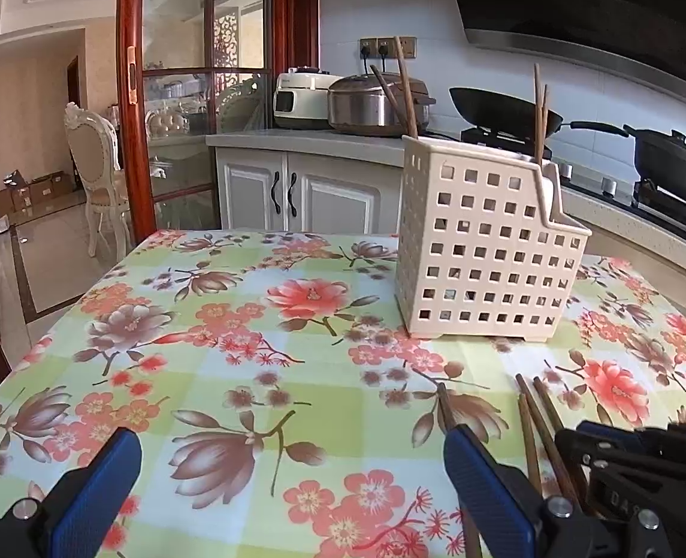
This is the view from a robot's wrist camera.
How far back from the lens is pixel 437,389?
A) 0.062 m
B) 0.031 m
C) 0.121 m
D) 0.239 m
D
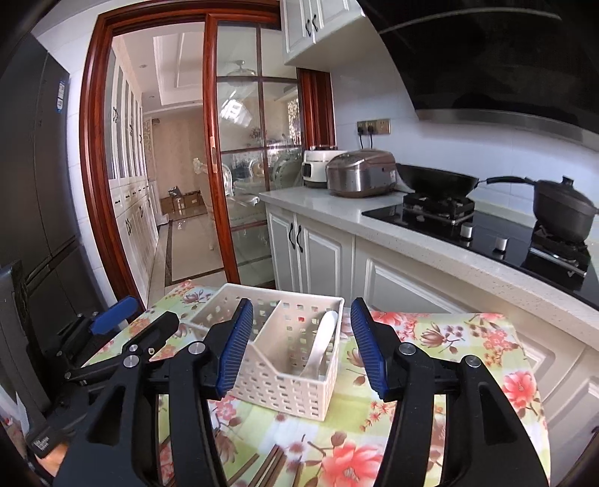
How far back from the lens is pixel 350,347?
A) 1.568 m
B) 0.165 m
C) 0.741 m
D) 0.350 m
D
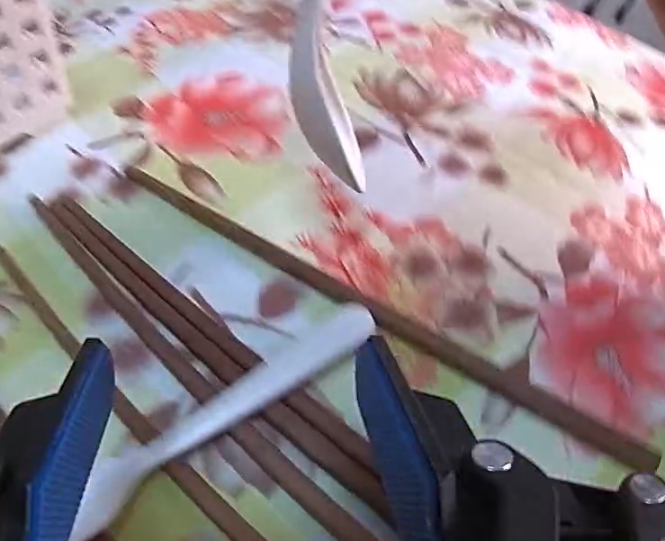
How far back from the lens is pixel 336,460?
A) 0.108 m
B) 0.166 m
B
